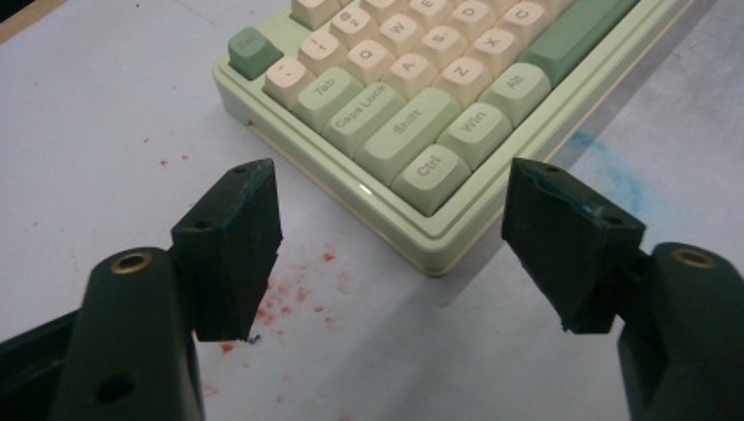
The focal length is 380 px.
Prompt: Nearer to camera: the keyboard, or the Ctrl key @ (432, 178)?
Response: the Ctrl key

Prompt: How much is the width of the Ctrl key @ (432, 178) in meters?
Response: roughly 0.022 meters

Prompt: From this vantage point, how far off is the green space bar in meters?
Response: roughly 0.143 meters

Prompt: What's the spatial distance between the keyboard @ (400, 92) and the green space bar @ (574, 34) in meters?
Response: roughly 0.069 meters

